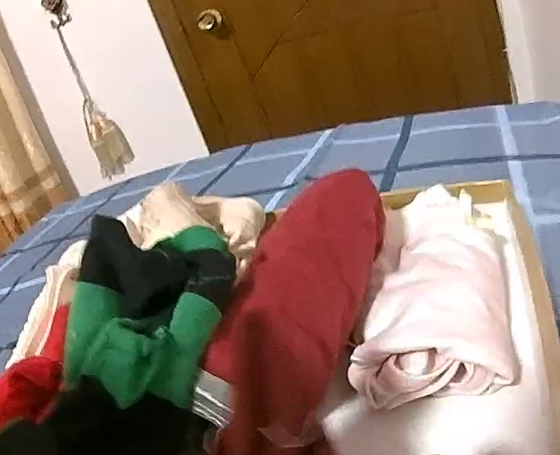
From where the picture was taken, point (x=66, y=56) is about 4.0 feet away.
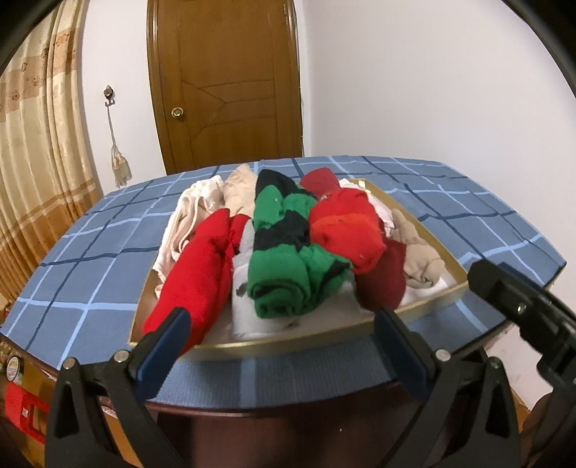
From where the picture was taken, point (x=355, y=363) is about 0.5 feet away.
